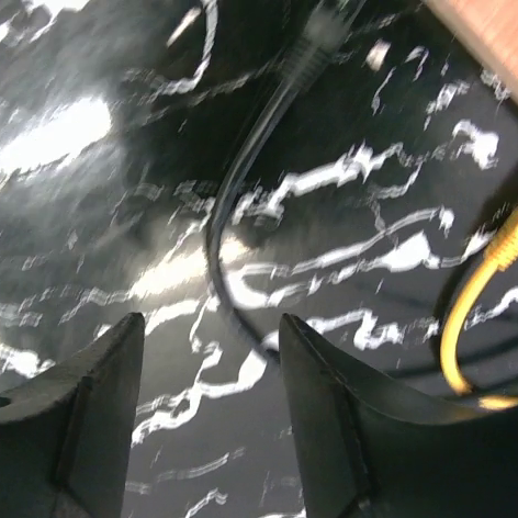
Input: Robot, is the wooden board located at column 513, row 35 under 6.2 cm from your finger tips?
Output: no
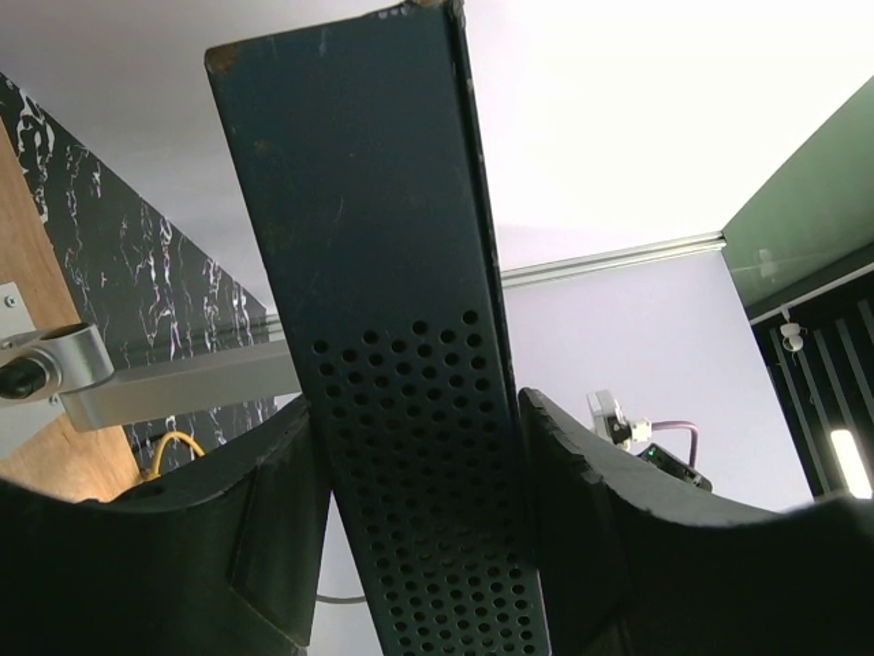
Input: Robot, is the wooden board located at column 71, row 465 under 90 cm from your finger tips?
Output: yes
